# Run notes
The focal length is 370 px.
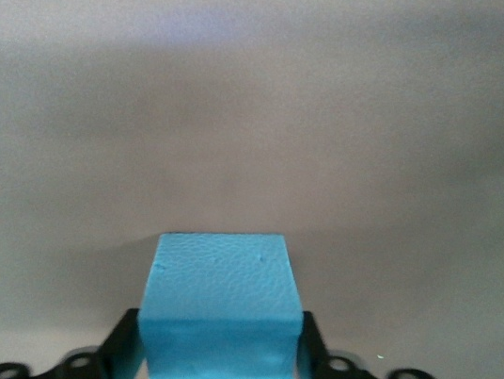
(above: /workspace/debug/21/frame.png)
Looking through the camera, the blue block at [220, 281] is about 5.6 inches away.
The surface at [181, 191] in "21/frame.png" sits 6.4 inches from the camera.
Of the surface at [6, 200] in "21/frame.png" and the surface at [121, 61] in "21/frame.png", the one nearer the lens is the surface at [121, 61] in "21/frame.png".
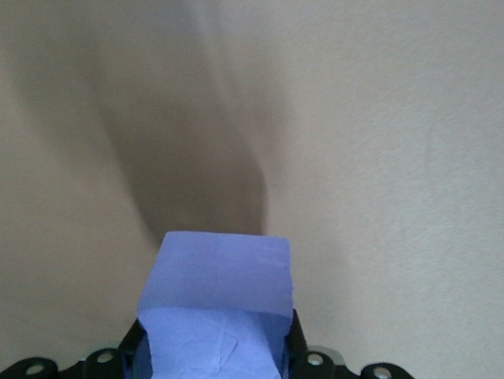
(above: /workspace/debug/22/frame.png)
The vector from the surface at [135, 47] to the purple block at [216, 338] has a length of 5.7 inches.
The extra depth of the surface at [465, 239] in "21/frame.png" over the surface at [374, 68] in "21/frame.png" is 1.7 inches.
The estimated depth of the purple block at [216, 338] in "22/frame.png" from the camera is 5.2 inches.
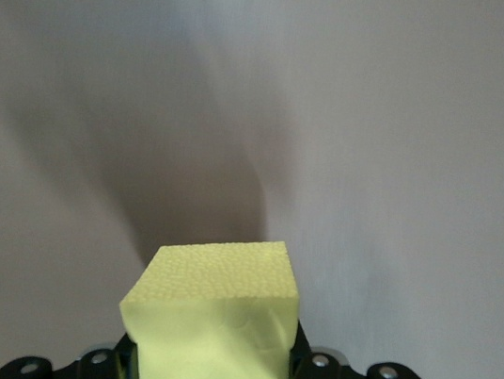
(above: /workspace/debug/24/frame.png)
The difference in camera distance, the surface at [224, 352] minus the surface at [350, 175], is -3.1 inches.
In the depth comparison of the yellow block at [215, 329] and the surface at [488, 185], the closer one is the yellow block at [215, 329].
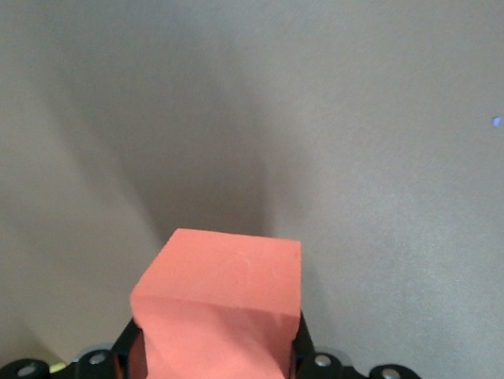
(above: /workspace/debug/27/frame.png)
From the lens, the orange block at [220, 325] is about 5.0 inches away.
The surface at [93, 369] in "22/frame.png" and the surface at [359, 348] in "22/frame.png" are 7.2 inches apart.
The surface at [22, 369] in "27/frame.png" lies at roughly 4.0 inches from the camera.
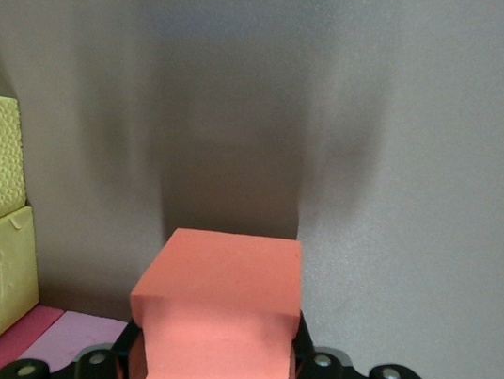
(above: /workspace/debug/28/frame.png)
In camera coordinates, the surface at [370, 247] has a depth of 7.3 inches.
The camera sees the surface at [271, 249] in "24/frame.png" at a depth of 6.3 inches.
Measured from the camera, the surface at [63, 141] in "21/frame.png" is 5.8 inches away.
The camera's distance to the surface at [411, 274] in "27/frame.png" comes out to 8.7 inches.
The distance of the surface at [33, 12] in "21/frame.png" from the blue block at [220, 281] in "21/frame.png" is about 4.6 inches.
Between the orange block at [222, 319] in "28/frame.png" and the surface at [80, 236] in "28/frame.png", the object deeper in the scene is the surface at [80, 236] in "28/frame.png".
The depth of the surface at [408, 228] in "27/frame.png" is 8.5 inches.
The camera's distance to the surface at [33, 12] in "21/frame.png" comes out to 4.9 inches.
